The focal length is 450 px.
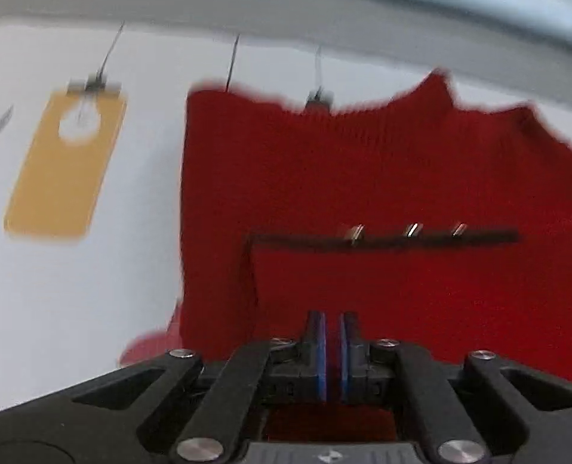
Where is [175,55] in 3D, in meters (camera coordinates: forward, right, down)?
(0.304, -0.084, -0.129)

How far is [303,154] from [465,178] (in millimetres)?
116

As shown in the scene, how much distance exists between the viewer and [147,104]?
0.909 ft

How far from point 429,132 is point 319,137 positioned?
0.279ft

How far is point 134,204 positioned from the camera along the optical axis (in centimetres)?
24.1

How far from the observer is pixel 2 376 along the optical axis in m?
0.18

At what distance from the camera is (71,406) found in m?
0.07

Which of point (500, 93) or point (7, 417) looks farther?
point (500, 93)

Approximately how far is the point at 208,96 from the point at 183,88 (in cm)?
6.4

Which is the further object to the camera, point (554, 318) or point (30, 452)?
point (554, 318)

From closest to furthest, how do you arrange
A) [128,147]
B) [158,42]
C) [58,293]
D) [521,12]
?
1. [58,293]
2. [128,147]
3. [158,42]
4. [521,12]

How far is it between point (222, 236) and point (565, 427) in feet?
0.58

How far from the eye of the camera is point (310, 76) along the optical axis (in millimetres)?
319

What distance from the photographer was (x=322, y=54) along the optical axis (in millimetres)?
335

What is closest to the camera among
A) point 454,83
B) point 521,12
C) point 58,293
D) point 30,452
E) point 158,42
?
point 30,452

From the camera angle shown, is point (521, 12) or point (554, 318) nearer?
point (554, 318)

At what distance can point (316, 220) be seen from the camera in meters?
0.23

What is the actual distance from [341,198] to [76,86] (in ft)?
0.65

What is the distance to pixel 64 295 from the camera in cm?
20.8

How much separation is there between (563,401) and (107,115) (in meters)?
0.28

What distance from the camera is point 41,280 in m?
0.21

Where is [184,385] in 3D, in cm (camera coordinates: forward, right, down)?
(9.0, -2.2, 3.3)

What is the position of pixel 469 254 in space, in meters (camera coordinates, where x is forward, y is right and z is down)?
(0.239, 0.104, 0.014)
